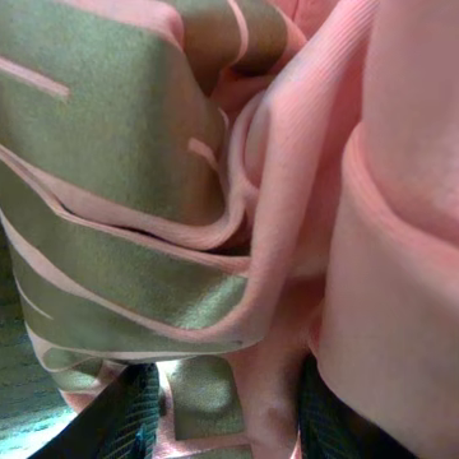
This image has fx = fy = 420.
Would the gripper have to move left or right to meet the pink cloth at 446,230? right
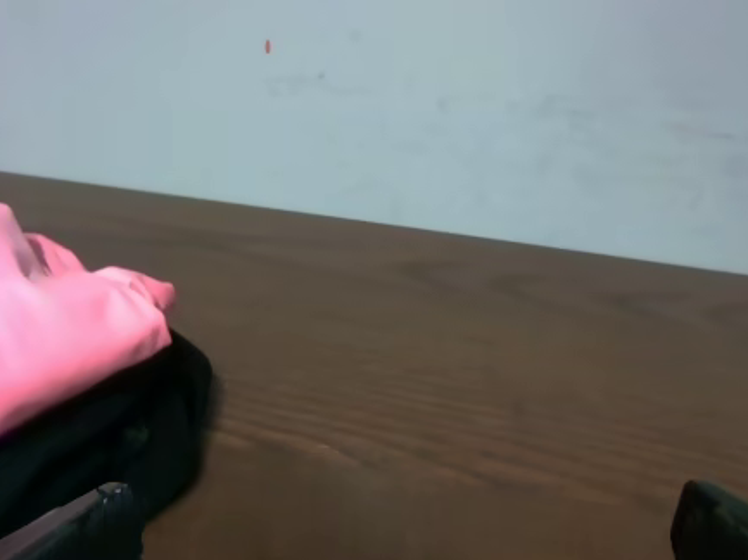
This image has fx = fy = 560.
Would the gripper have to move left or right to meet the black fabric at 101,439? left
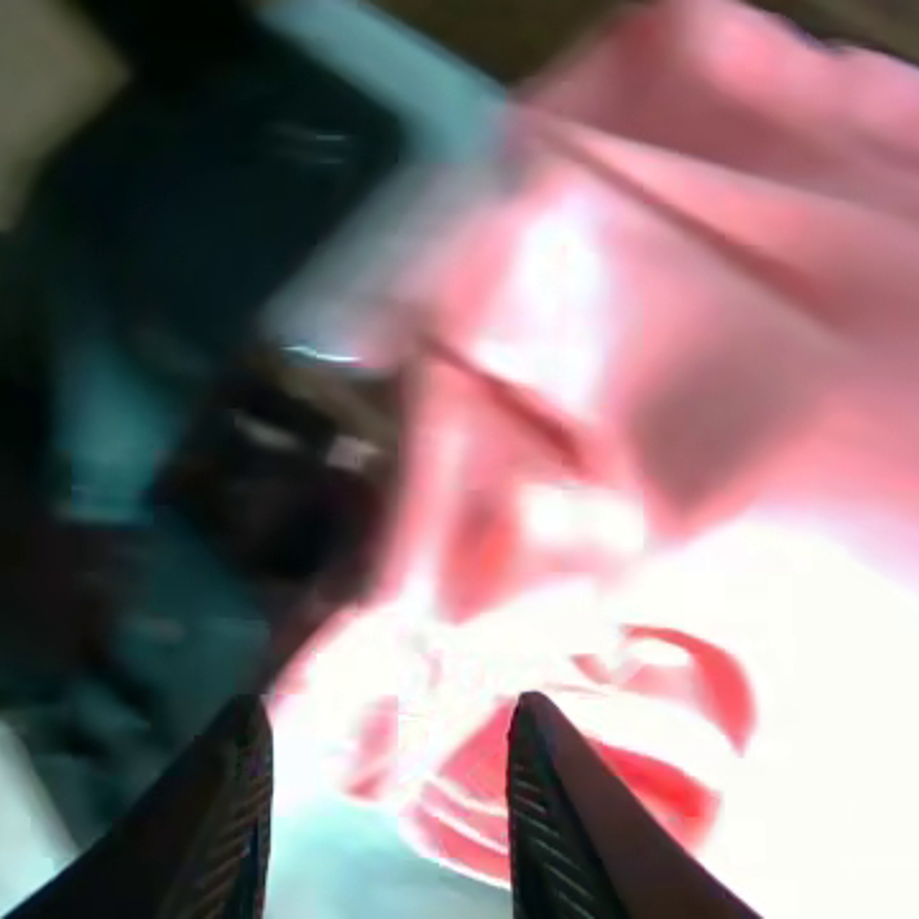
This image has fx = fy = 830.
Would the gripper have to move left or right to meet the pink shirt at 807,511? right
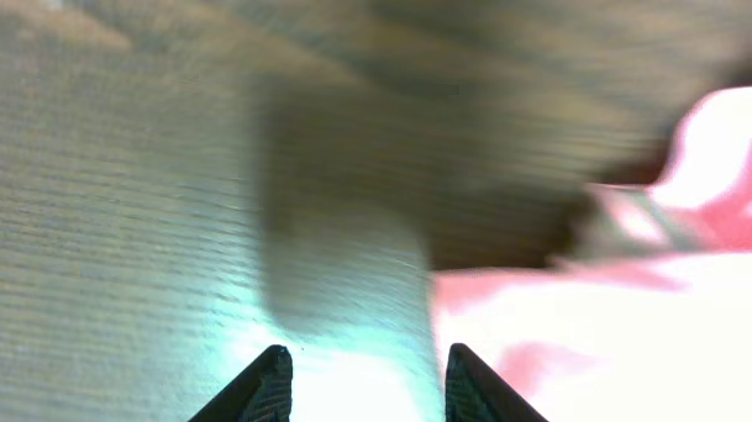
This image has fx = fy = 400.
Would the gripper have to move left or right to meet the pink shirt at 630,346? right
